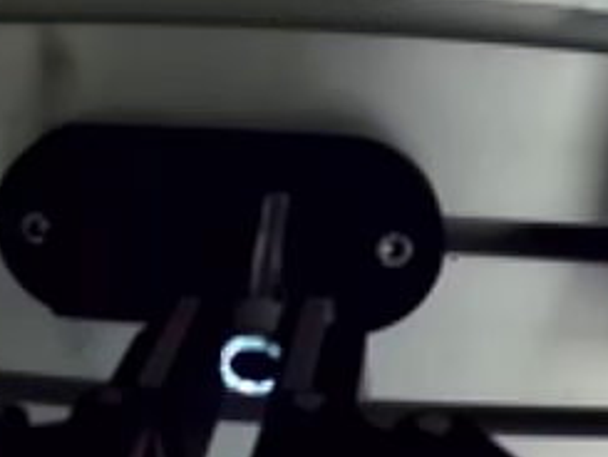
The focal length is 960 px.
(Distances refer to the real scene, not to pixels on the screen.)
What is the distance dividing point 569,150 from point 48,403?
0.491ft

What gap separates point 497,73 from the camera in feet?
0.669

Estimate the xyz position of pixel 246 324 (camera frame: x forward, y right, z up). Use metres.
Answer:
(0.173, -0.010, -0.017)

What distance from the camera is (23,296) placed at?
23.3cm

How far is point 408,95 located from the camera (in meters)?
0.208

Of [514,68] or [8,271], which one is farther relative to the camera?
[8,271]

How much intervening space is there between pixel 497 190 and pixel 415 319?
3.8 centimetres

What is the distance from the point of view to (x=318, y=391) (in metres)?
0.144

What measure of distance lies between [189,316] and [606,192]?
103 mm

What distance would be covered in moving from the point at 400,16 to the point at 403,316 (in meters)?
0.067

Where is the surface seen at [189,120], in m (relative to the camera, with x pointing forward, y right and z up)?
(0.214, -0.026, 0.024)

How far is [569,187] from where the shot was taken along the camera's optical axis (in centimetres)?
21.2

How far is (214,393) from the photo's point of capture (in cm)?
16.9

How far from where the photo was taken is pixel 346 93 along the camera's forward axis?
209 mm

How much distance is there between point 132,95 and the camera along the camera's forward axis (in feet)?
0.696

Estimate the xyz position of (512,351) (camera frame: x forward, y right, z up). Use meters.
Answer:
(0.229, 0.051, -0.030)

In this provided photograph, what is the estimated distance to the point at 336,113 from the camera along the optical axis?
21.1 cm

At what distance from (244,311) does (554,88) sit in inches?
3.37

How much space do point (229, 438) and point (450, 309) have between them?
6.9 centimetres

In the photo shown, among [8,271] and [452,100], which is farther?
[8,271]
